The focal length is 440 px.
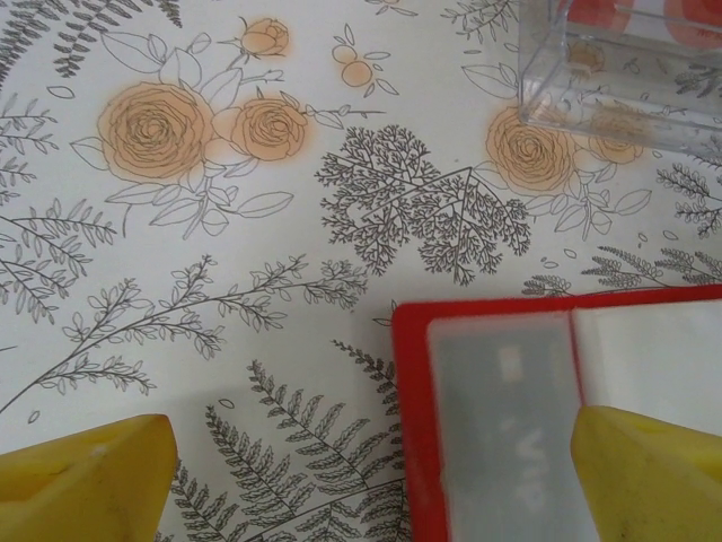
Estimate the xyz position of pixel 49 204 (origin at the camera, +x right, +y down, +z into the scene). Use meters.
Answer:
(-0.109, -0.023, 0.149)

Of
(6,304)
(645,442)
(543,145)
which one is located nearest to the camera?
(645,442)

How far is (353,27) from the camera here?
7.15 inches

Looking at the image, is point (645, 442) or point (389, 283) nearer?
point (645, 442)

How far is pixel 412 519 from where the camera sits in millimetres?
143

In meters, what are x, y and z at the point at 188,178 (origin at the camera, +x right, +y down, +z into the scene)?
(-0.064, -0.034, 0.158)

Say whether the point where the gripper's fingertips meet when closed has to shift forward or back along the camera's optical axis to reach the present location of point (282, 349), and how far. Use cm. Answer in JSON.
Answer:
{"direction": "forward", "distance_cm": 5.7}

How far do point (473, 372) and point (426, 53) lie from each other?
0.13m

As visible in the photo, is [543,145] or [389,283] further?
[543,145]

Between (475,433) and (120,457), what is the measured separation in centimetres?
11.1

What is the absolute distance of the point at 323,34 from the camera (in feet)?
0.59

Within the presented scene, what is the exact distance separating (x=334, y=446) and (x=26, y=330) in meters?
0.11

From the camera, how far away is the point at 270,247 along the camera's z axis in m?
0.16

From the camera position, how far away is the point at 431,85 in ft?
0.59

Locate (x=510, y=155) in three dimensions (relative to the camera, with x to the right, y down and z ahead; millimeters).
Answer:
(60, -48, 180)

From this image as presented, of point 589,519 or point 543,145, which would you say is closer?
point 589,519

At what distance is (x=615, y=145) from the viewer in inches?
7.43

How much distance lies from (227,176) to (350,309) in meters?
0.07

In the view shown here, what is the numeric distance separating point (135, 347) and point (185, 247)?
37 mm

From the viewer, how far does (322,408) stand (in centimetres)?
14.9

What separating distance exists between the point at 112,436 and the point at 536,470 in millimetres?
133

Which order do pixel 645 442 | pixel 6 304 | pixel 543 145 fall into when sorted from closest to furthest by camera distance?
pixel 645 442
pixel 6 304
pixel 543 145

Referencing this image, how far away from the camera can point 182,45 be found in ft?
0.55

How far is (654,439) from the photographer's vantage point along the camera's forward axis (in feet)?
0.24

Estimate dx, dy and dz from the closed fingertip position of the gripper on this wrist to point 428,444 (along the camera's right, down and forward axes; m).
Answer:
(0.019, 0.023, 0.052)

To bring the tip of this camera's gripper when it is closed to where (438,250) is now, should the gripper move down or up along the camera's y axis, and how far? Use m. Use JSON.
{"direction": "up", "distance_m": 0.043}

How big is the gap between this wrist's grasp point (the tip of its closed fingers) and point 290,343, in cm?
6.5
